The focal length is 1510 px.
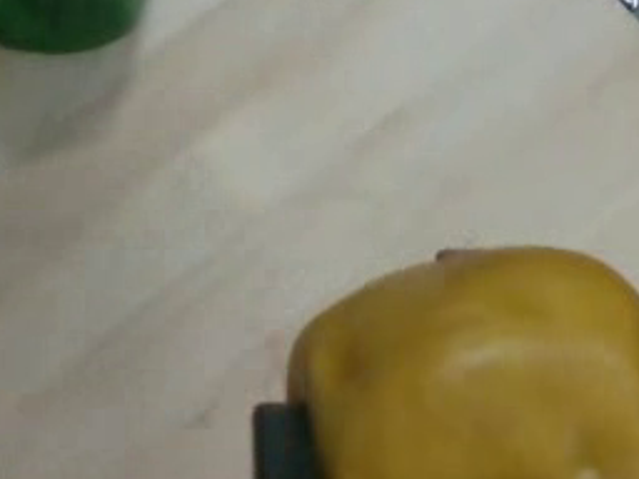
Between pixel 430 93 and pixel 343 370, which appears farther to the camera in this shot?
pixel 430 93

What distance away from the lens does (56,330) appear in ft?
1.14

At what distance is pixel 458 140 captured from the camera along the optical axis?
0.36 m

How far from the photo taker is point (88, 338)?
0.35 meters

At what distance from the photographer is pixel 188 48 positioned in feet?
1.20

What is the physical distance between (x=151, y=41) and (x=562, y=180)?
0.344 feet

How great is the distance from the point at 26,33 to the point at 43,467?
0.10 meters

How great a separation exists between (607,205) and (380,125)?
0.186ft

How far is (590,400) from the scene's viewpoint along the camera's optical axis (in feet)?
0.55

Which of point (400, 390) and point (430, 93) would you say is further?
point (430, 93)

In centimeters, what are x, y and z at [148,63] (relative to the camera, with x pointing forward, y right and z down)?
(36.4, -4.2, -4.3)

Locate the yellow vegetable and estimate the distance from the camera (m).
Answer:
(515, 475), 0.160 m

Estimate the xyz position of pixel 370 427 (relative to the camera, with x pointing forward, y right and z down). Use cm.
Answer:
(16.7, 0.6, 2.1)

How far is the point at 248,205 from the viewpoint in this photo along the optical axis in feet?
1.17

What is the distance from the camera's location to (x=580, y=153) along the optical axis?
36.4 cm

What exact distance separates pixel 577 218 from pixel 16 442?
141 millimetres

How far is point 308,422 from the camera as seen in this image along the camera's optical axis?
178mm
